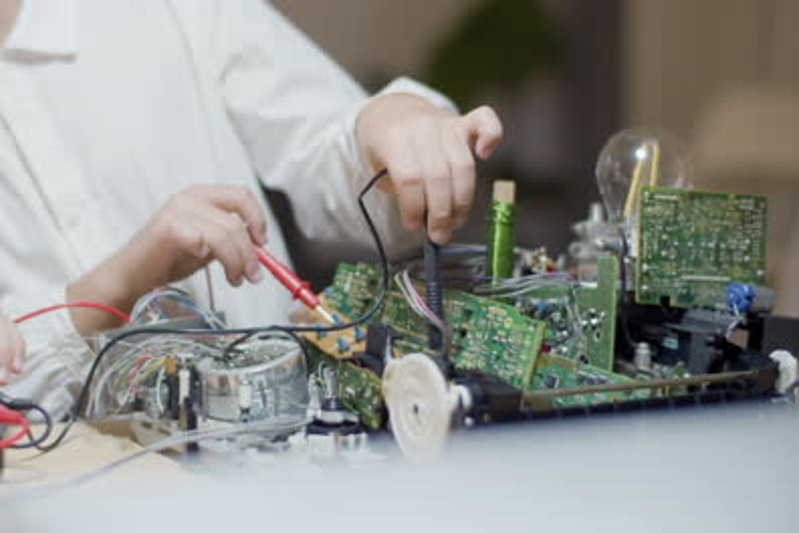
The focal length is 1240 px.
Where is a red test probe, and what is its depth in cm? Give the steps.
Location: (291, 281)
Opposite edges: (255, 247), (333, 322)
Apparent size = sqrt((333 - 255)^2 + (322 - 247)^2) = 108 px
Physical size: about 7.3 cm
Depth = focal length * physical size / apparent size = 1240 * 7.3 / 108 = 83.8 cm
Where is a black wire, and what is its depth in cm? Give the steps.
Location: (243, 332)
Opposite edges: (41, 449), (384, 251)
Apparent size = sqrt((384 - 41)^2 + (449 - 251)^2) = 396 px
Physical size: about 24.8 cm
Depth = focal length * physical size / apparent size = 1240 * 24.8 / 396 = 77.7 cm
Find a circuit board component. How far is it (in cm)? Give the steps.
Location: (465, 315)
Opposite edges: (305, 336), (541, 340)
Apparent size = sqrt((541 - 305)^2 + (340 - 336)^2) = 236 px
Physical size: about 14.2 cm
Depth = focal length * physical size / apparent size = 1240 * 14.2 / 236 = 74.6 cm
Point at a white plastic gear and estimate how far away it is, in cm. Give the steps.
Location: (418, 404)
Opposite edges: (410, 354), (428, 459)
Apparent size = sqrt((428 - 410)^2 + (459 - 354)^2) = 107 px
Physical size: about 5.7 cm
Depth = focal length * physical size / apparent size = 1240 * 5.7 / 107 = 66.1 cm
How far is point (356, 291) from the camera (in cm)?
85.1
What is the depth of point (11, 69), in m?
1.09
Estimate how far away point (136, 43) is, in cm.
116.9
